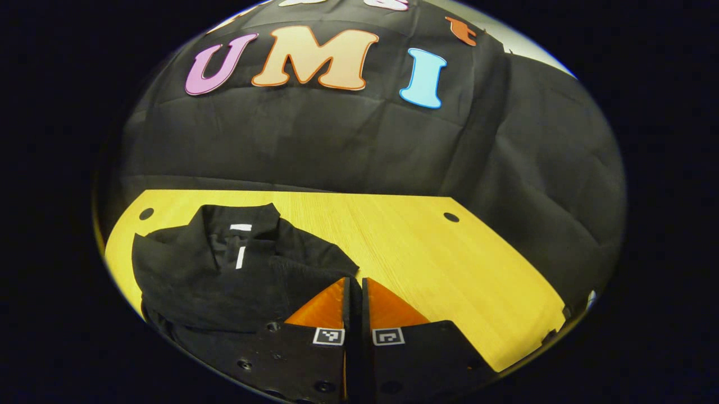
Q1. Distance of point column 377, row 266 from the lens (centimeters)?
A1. About 26.0cm from the camera.

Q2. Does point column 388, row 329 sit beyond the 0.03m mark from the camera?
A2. Yes

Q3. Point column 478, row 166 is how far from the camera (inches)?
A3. I'd estimate 27.6in.

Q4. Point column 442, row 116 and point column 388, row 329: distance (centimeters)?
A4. Close to 70.1cm.

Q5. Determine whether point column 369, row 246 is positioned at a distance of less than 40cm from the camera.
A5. Yes

